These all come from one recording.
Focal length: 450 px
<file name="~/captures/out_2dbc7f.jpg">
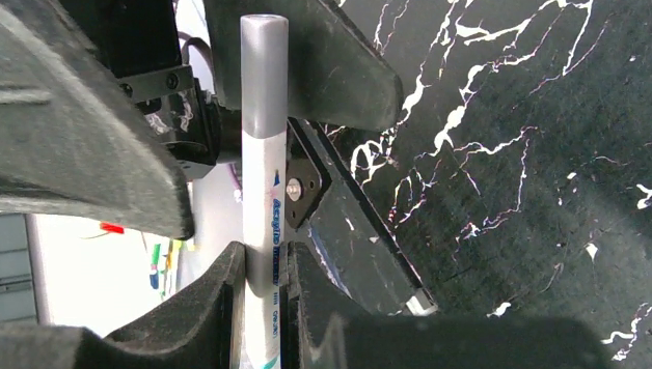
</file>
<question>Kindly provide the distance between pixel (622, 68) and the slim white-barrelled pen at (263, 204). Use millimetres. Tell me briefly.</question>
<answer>It's about 164 mm.</answer>
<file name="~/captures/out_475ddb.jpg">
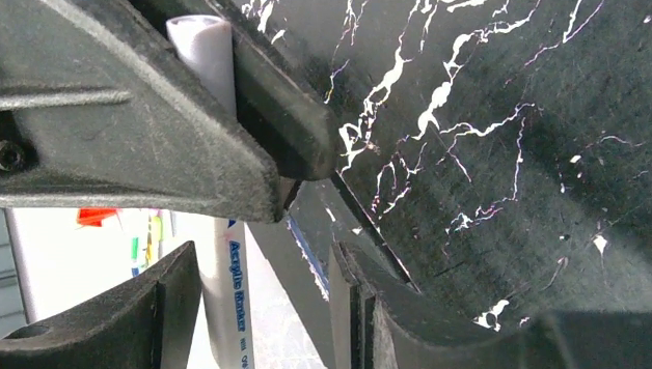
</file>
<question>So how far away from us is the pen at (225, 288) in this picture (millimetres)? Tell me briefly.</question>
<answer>Approximately 113 mm.</answer>
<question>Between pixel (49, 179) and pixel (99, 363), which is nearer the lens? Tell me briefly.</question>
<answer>Pixel (99, 363) sits closer.</answer>
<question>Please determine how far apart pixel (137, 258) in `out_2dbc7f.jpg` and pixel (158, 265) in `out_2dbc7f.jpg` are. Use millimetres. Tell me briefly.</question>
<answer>~277 mm</answer>
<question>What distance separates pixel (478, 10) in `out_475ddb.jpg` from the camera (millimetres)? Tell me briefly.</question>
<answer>Somewhere near 211 mm.</answer>
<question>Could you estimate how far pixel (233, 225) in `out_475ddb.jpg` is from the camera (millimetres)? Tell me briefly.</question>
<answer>Around 106 mm.</answer>
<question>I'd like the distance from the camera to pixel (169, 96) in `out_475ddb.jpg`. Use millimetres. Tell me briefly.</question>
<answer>Roughly 76 mm.</answer>
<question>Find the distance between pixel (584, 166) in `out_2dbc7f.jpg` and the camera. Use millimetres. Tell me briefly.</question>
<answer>Pixel (584, 166) in `out_2dbc7f.jpg` sits about 210 mm away.</answer>
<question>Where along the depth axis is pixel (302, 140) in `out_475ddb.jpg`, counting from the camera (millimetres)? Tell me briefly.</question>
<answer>That's 91 mm.</answer>
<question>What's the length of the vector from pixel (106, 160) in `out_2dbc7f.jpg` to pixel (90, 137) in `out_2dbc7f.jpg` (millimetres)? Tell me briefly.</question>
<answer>About 5 mm apart.</answer>
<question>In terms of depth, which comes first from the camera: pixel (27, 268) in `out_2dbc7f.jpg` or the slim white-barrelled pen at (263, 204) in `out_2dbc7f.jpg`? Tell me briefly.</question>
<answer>The slim white-barrelled pen at (263, 204) in `out_2dbc7f.jpg` is nearer.</answer>
